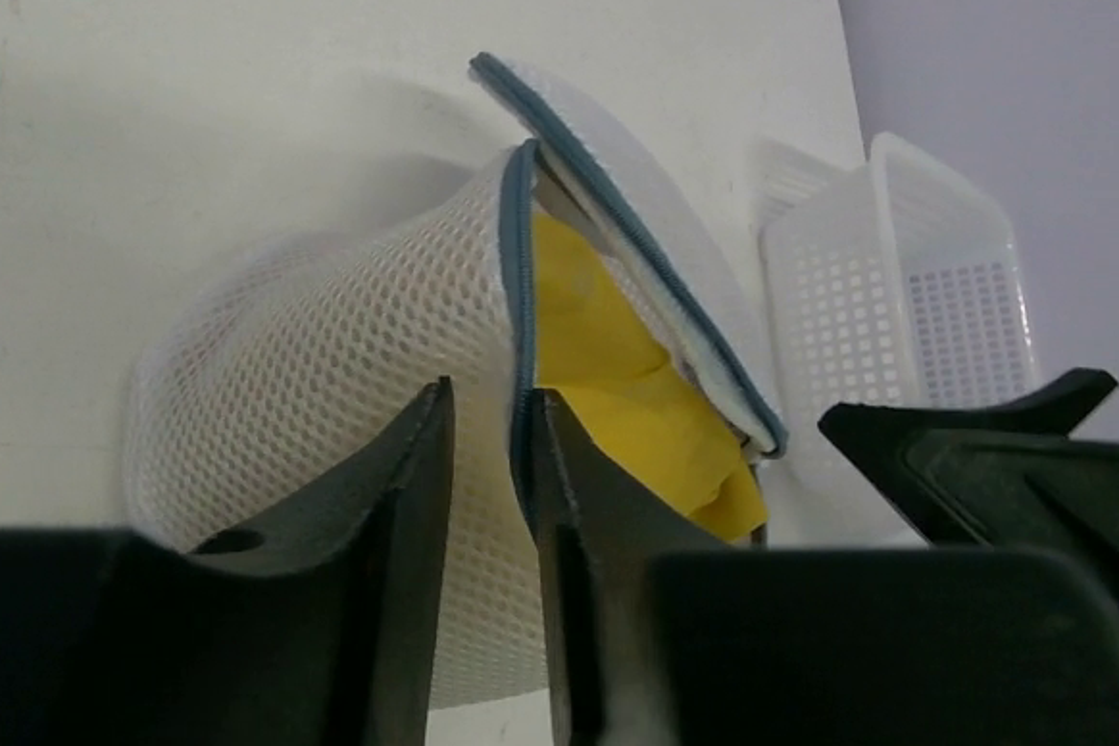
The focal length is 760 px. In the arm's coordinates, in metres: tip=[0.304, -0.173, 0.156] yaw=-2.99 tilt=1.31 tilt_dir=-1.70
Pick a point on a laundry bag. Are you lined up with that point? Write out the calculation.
Laundry bag: at (291, 362)
Going straight down, the gripper lands at: (492, 399)
Gap right in the image ≈ -0.016 m
Gap up in the image ≈ 0.014 m
Image right, in the arm's axes = (cos(yaw), sin(yaw)) = (cos(-2.99), sin(-2.99)) = (-0.989, -0.151)
Image up, in the arm's axes = (-sin(yaw), cos(yaw)) = (0.151, -0.989)
Move = gap right * image right + gap up * image up = -0.016 * (-0.989, -0.151) + 0.014 * (0.151, -0.989) = (0.018, -0.011) m
New position = tip + move = (0.304, -0.173) + (0.018, -0.011) = (0.322, -0.184) m
Distance to move = sqrt(0.018^2 + (-0.011)^2) = 0.021 m
Lined up (within 0.02 m)? 0.021 >= 0.02, so no
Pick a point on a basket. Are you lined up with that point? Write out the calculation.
Basket: at (891, 268)
Going straight down, the gripper lands at: (492, 399)
Gap right in the image ≈ 0.351 m
Gap up in the image ≈ 0.133 m
Image right, in the arm's axes = (cos(yaw), sin(yaw)) = (cos(-2.99), sin(-2.99)) = (-0.989, -0.151)
Image up, in the arm's axes = (-sin(yaw), cos(yaw)) = (0.151, -0.989)
Move = gap right * image right + gap up * image up = 0.351 * (-0.989, -0.151) + 0.133 * (0.151, -0.989) = (-0.327, -0.185) m
New position = tip + move = (0.304, -0.173) + (-0.327, -0.185) = (-0.023, -0.358) m
Distance to move = sqrt((-0.327)^2 + (-0.185)^2) = 0.376 m
Lined up (within 0.02 m)? 0.376 >= 0.02, so no
